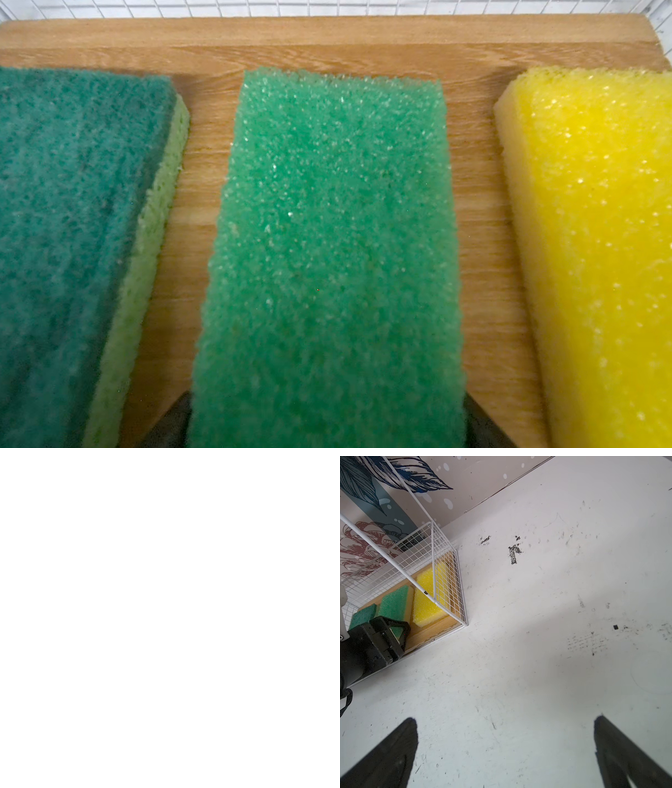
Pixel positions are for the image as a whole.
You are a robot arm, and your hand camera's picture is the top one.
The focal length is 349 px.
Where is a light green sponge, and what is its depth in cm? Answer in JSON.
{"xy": [327, 253], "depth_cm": 9.4}
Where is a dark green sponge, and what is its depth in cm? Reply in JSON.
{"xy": [5, 253], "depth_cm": 9.4}
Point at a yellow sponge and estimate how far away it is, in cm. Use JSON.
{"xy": [665, 281], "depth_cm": 9.1}
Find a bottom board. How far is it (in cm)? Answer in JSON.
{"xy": [310, 45], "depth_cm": 14.8}
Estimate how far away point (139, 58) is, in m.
0.145
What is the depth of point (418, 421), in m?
0.078
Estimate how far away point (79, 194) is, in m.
0.100
